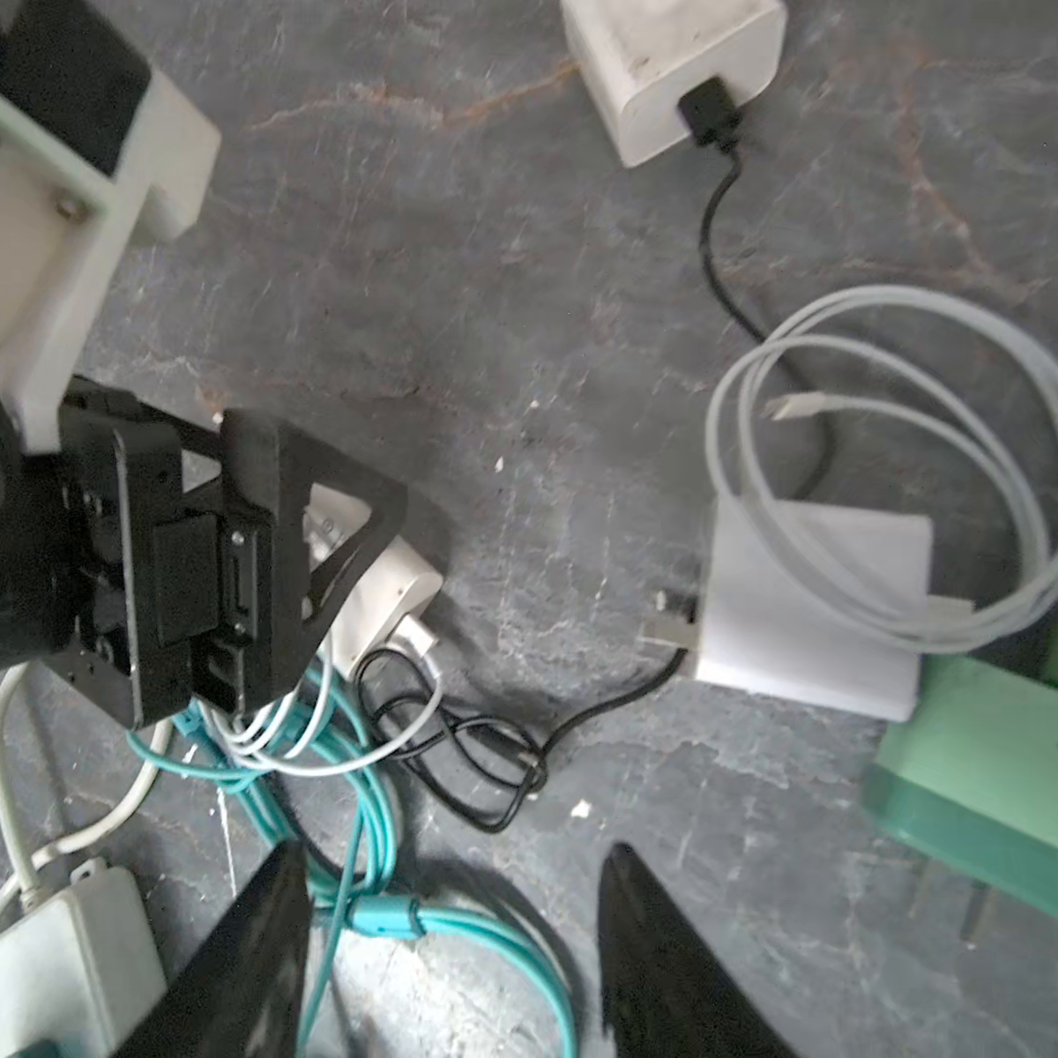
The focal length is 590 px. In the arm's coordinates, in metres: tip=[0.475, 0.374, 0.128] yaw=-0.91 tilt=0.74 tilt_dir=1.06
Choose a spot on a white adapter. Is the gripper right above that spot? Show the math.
White adapter: pixel (646, 49)
Where the gripper would land: (563, 757)
Error right in the picture ≈ 0.041 m
Error up in the picture ≈ 0.210 m
Picture right, in the arm's axes = (cos(yaw), sin(yaw)) = (cos(-0.91), sin(-0.91)) = (0.614, -0.790)
Picture up, in the arm's axes = (-sin(yaw), cos(yaw)) = (0.790, 0.614)
Move = error right × picture right + error up × picture up = 0.041 × (0.614, -0.790) + 0.210 × (0.790, 0.614) = (0.191, 0.097) m
Goal = tip + move = (0.475, 0.374) + (0.191, 0.097) = (0.666, 0.471) m
Length of the move = √(0.191² + 0.097²) = 0.214 m
Lined up (within 0.02 m)? 0.214 ≥ 0.02, so no
